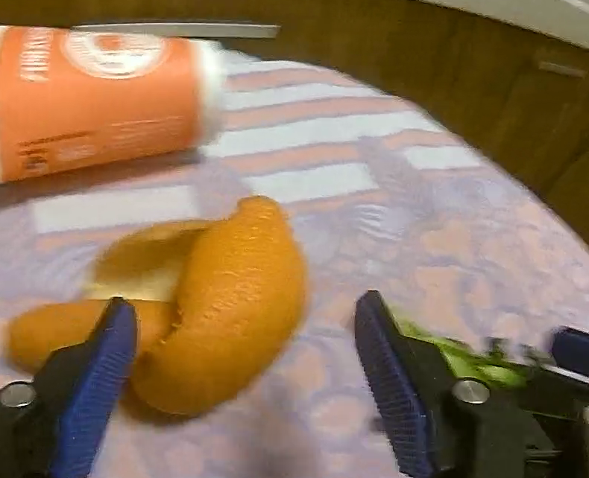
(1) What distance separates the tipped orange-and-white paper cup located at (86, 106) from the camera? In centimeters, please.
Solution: About 16cm.
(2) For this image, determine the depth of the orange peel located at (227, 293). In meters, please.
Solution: Its depth is about 0.13m.
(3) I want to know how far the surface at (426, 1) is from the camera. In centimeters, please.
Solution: 35cm, roughly.
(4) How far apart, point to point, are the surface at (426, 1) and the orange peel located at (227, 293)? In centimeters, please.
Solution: Straight line: 34cm.
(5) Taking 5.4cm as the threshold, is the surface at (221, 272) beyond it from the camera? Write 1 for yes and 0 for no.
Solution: 1
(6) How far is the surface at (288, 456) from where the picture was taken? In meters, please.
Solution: It's roughly 0.14m from the lens.
